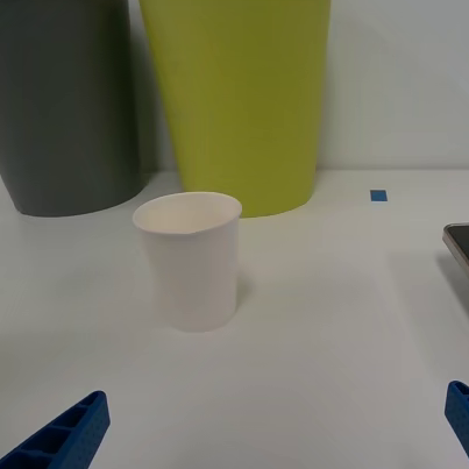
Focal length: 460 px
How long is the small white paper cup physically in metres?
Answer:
0.100 metres
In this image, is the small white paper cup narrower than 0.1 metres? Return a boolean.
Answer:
true
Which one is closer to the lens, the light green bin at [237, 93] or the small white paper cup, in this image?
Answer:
the small white paper cup
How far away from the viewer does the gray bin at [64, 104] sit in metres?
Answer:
0.464 metres
